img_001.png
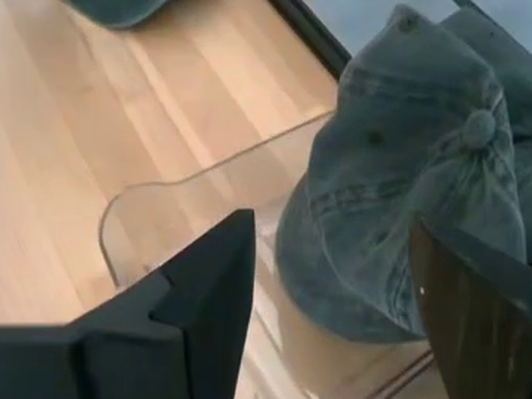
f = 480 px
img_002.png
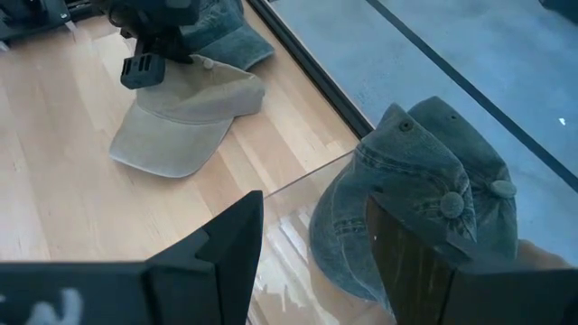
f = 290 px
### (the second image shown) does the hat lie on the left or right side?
left

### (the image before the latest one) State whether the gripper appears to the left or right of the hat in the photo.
left

